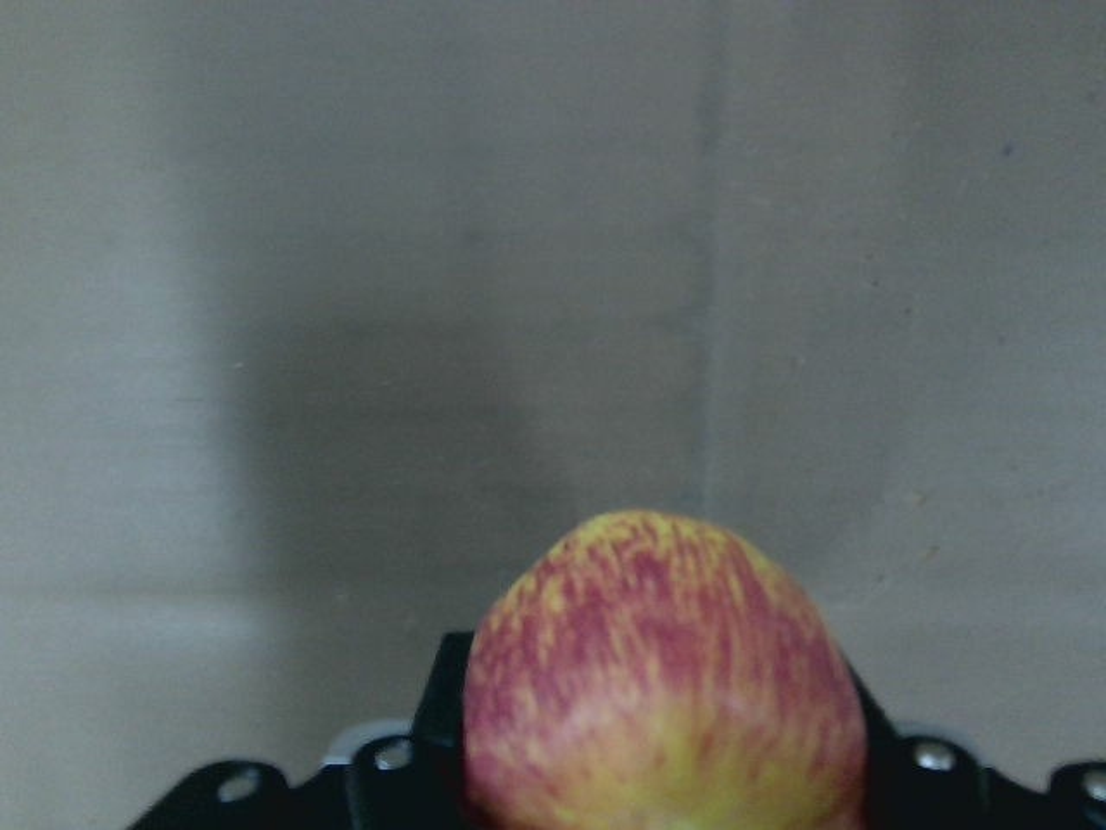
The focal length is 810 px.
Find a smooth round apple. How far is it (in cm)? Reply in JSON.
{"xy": [659, 683], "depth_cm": 10.6}
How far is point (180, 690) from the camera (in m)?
0.225
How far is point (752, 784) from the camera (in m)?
0.102
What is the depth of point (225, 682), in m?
0.224
